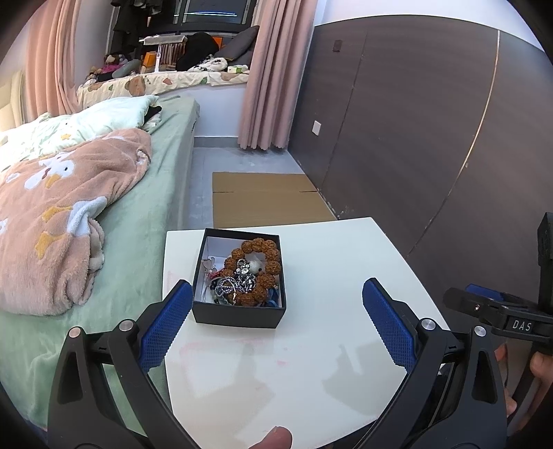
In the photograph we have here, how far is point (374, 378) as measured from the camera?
20.3cm

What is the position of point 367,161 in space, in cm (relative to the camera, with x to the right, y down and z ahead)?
(44.0, -29.3, 93.5)

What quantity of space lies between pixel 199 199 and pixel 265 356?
3.441ft

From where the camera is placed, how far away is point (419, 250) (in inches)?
26.69

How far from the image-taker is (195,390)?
0.543 ft

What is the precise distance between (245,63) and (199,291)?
178.9 cm

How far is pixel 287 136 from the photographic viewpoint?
5.591 feet

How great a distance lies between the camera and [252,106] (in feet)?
4.581

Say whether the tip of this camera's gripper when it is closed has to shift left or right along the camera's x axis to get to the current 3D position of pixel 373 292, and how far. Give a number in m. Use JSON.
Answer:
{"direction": "right", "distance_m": 0.049}

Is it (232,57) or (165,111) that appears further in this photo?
(232,57)

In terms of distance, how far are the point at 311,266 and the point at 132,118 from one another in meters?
0.774

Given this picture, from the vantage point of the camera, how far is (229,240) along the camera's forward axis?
298mm

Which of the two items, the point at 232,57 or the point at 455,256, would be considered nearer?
the point at 455,256

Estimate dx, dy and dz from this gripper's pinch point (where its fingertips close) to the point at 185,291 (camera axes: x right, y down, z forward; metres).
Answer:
(-0.046, 0.000, -0.034)

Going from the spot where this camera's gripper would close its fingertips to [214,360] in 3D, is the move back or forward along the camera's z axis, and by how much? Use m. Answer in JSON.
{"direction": "forward", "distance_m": 0.071}

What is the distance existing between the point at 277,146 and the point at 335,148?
69.7 cm

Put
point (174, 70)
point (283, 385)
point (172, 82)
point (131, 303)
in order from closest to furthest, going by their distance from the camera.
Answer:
point (283, 385), point (131, 303), point (172, 82), point (174, 70)

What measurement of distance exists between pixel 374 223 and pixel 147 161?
591 mm

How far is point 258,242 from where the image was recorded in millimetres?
282

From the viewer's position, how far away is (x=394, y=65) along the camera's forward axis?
0.647m

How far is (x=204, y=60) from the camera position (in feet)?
4.661

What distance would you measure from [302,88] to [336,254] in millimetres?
1623

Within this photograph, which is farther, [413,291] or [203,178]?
[203,178]

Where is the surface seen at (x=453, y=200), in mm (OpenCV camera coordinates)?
(591, -73, 523)

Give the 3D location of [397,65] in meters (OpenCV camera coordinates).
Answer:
(0.533, -0.692, 0.633)

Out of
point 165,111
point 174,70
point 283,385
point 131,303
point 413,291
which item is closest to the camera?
point 283,385

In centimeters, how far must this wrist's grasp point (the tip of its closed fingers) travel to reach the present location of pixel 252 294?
12.7
